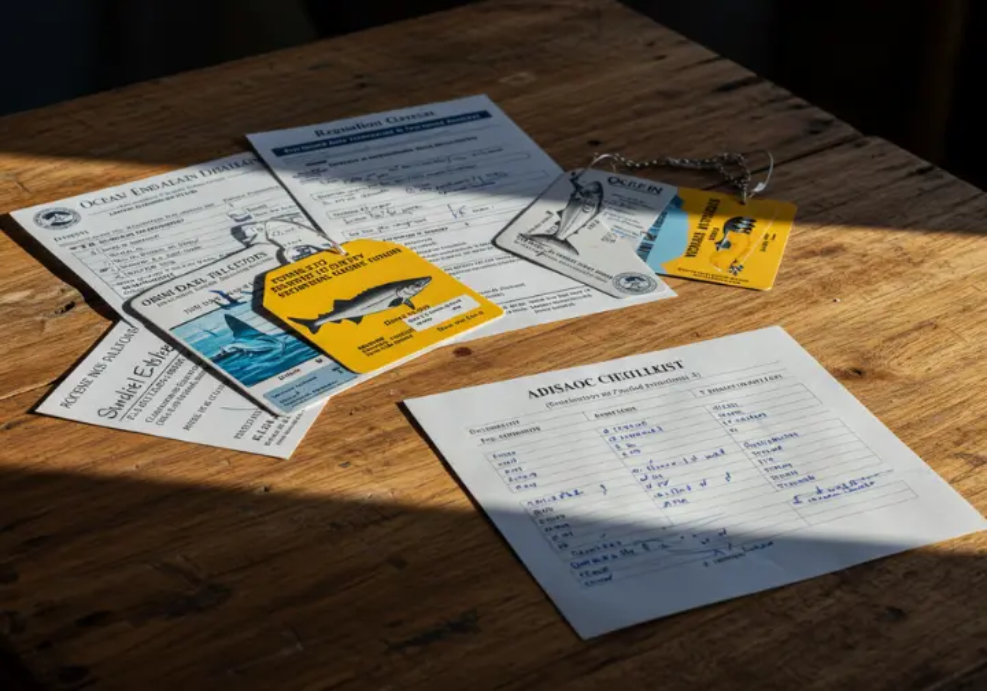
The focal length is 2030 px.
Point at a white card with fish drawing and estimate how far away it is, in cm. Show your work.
Position in the image: (240, 333)
Endpoints: (166, 281), (333, 394)
Span in pixels = sqrt((333 - 166)^2 + (394 - 281)^2) = 202 px
Physical span: about 11.0 cm
Distance from the camera = focal length * physical span / span in pixels = 2030 * 11.0 / 202 = 110.5 cm
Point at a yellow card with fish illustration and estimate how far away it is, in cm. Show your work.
Position in the image: (373, 303)
Endpoints: (263, 295), (502, 314)
Span in pixels = sqrt((502 - 263)^2 + (314 - 295)^2) = 240 px
Physical span: about 13.4 cm
Distance from the camera = focal length * physical span / span in pixels = 2030 * 13.4 / 240 = 113.3 cm
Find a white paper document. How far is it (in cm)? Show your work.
Position in the image: (687, 476)
Endpoints: (453, 468), (983, 521)
Span in pixels = sqrt((983 - 453)^2 + (521 - 468)^2) = 533 px
Physical span: about 27.1 cm
Distance from the camera = focal length * physical span / span in pixels = 2030 * 27.1 / 533 = 103.2 cm
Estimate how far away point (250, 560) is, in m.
0.975
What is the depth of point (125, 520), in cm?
99.4
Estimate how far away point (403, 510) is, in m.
1.006
